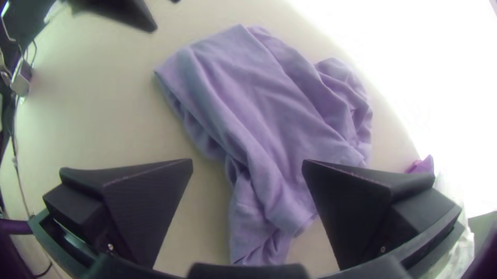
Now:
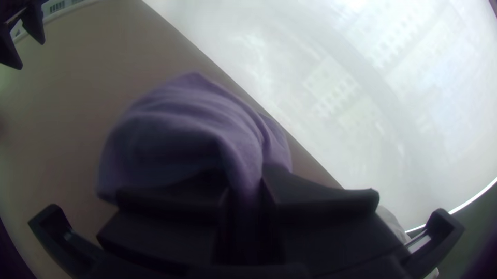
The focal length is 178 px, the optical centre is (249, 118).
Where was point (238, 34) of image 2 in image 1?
out of view
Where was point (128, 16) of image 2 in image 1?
out of view
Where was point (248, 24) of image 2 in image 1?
out of view
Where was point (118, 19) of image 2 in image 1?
out of view
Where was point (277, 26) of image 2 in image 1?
out of view
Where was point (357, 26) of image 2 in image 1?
out of view
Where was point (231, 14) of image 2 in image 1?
out of view
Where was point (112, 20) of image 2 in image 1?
out of view
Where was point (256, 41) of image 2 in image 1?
out of view
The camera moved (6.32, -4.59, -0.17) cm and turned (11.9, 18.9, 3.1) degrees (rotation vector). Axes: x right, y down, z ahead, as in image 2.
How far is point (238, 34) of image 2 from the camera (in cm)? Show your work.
Match in image 1: out of view, so can't triangulate
Depth by eye ≈ 52.4 cm
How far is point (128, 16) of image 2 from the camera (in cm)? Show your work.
Match in image 1: out of view, so can't triangulate
Depth by eye ≈ 36.9 cm
